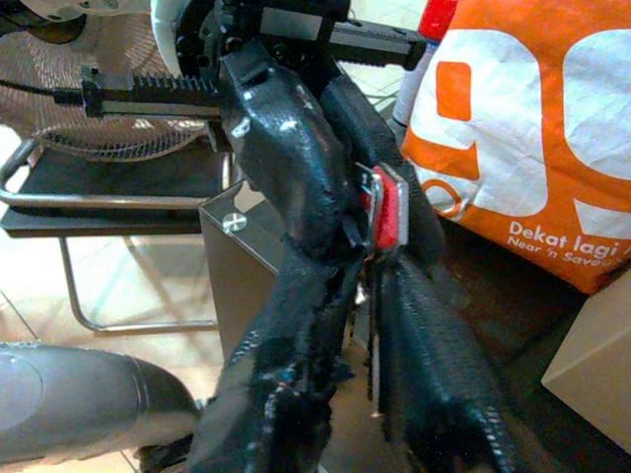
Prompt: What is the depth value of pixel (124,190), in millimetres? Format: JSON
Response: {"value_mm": 733}

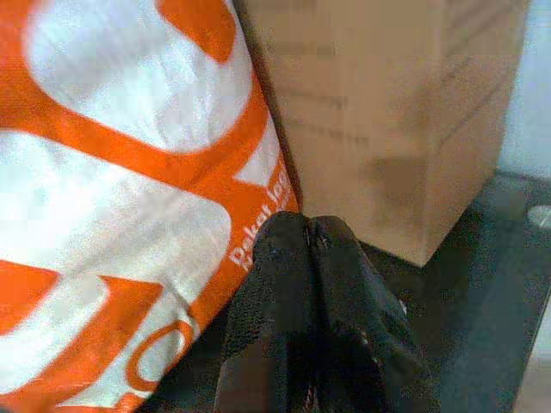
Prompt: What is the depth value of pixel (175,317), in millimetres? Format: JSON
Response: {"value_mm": 264}

